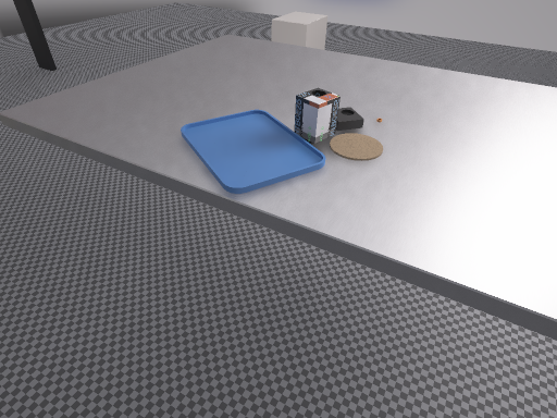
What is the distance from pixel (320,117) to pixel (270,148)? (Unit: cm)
11 centimeters.
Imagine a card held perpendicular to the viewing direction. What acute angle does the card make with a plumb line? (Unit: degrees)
39 degrees.
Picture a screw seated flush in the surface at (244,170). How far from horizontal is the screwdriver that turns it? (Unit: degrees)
90 degrees.
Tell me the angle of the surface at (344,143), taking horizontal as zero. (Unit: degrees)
0 degrees.
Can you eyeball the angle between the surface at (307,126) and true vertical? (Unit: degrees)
0 degrees.
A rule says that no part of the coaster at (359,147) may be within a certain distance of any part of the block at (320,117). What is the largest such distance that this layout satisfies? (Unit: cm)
1 centimeter.
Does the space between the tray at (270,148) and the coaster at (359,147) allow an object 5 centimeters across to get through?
No.
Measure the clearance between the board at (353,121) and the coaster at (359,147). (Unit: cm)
2 centimeters.
